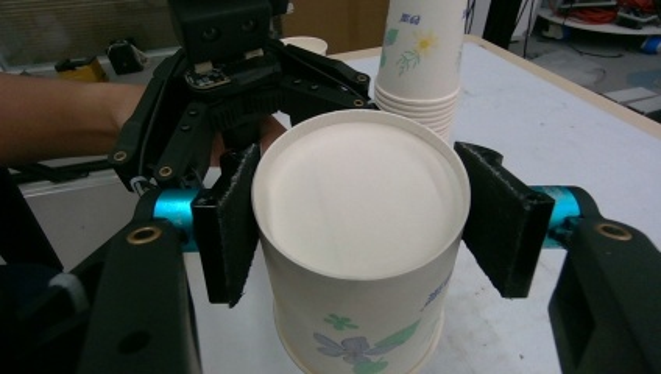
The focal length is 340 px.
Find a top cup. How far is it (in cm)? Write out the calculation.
Pixel: (423, 38)
Endpoints: (384, 45), (460, 52)
Size in the image = √((460 − 384)² + (52 − 45)²) = 76 px
Physical size ≈ 5.7 cm
Distance = focal length × physical size / size in the image = 340 × 5.7 / 76 = 25.5 cm
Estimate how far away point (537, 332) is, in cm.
21.8
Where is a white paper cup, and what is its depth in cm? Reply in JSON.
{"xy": [360, 190], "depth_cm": 8.7}
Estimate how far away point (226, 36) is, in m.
0.162
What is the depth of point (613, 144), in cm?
36.8
